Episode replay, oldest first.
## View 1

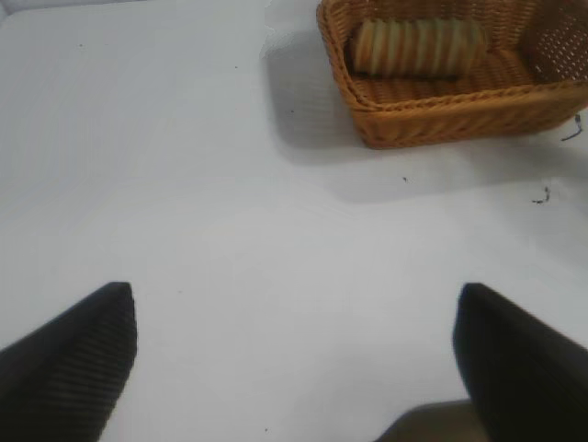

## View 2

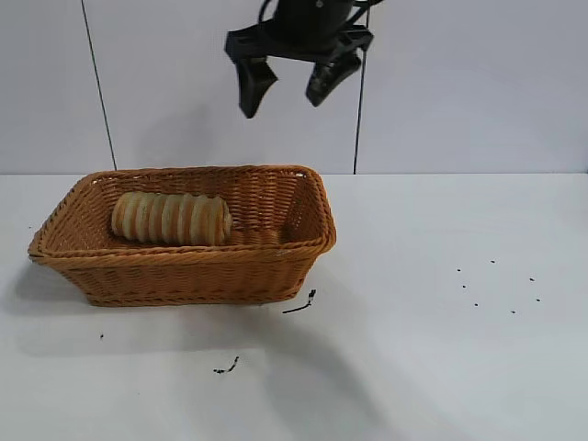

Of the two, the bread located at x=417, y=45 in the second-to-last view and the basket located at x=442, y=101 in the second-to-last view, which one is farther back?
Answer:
the bread
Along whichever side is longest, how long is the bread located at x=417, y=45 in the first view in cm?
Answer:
13.7 cm
